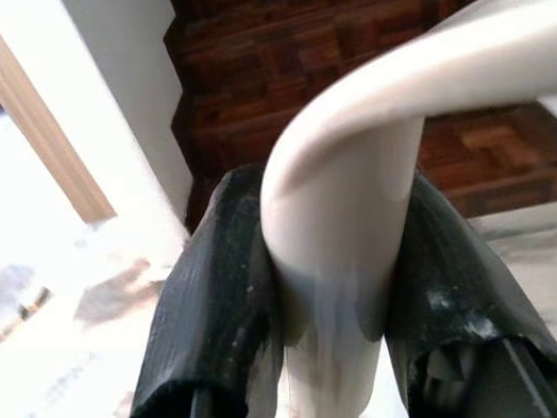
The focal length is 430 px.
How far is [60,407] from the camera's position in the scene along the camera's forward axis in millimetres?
978

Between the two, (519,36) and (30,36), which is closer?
(519,36)

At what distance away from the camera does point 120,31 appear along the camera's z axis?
868mm

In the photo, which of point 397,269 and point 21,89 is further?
point 21,89

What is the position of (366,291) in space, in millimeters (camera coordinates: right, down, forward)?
(13, 12, 65)

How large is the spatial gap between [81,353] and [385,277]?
3.912ft

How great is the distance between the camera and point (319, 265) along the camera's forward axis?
6.2 cm

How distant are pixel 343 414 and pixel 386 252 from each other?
2.06 inches

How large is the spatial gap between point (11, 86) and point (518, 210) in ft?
4.369

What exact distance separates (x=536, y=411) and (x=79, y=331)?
1.243m

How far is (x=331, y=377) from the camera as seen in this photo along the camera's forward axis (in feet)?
0.278

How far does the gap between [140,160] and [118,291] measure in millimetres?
523

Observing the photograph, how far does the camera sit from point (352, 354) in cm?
7.8

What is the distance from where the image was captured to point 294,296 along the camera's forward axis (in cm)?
6.8

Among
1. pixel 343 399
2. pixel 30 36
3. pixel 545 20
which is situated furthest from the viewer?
pixel 30 36

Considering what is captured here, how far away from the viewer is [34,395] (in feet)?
3.341

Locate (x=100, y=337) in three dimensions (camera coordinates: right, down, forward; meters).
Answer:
(-0.458, 0.330, 1.108)

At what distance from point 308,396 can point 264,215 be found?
0.164 ft

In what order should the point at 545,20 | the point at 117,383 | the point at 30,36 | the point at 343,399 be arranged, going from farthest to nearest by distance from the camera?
the point at 117,383, the point at 30,36, the point at 343,399, the point at 545,20

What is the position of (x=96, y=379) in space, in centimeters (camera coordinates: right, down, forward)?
(-42.7, 39.7, 101.2)

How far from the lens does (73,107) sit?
2.656ft

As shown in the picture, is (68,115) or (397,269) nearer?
(397,269)

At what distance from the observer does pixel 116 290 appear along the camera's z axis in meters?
1.229
